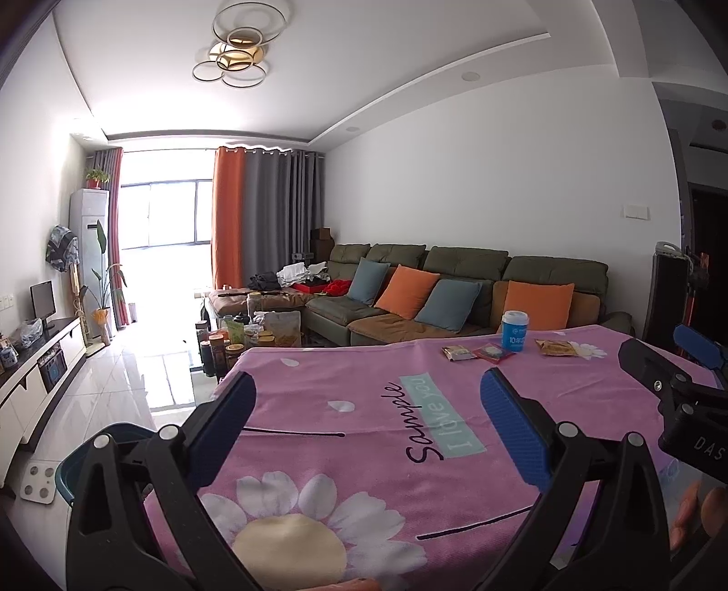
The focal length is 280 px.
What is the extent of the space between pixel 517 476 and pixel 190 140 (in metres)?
4.013

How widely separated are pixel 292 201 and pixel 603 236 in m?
3.756

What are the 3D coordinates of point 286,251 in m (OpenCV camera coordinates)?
(-1.158, -0.605, 3.870)

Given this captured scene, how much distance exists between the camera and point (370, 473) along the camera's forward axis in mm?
223

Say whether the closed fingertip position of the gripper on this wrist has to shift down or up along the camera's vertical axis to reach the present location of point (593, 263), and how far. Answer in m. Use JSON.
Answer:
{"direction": "up", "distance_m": 0.219}

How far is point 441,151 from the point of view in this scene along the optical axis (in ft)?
7.652

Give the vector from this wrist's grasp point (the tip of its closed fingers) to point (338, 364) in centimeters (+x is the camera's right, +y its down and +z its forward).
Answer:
(-4.9, 8.7, 33.8)

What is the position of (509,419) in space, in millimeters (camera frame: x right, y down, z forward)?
(51, 45, 84)

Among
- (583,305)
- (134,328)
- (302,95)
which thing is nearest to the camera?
(583,305)

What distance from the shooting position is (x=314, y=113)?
269.5cm

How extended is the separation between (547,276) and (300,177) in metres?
3.540

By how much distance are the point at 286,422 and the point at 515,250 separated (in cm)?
204.4

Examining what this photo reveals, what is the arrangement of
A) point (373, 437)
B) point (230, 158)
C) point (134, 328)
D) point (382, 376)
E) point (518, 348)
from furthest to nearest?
point (230, 158), point (134, 328), point (518, 348), point (382, 376), point (373, 437)

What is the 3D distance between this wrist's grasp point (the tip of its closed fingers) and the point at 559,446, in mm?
92

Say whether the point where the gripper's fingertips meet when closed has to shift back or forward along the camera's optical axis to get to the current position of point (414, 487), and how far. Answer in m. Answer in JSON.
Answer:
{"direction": "forward", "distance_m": 0.075}

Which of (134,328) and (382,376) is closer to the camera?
(382,376)

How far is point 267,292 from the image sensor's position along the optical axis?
2714mm

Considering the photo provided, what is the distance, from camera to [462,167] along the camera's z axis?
2172 millimetres

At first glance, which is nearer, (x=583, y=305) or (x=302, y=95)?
(x=583, y=305)

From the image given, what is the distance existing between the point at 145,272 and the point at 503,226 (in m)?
4.435

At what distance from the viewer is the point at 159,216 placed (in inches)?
122.07

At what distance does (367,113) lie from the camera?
103.52 inches

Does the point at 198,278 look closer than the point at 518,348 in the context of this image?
No

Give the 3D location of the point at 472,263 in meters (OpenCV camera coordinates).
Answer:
(0.768, -0.218, 1.929)

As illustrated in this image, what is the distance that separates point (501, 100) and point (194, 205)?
4041 millimetres

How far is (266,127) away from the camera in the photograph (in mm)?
2926

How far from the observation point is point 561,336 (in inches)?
23.11
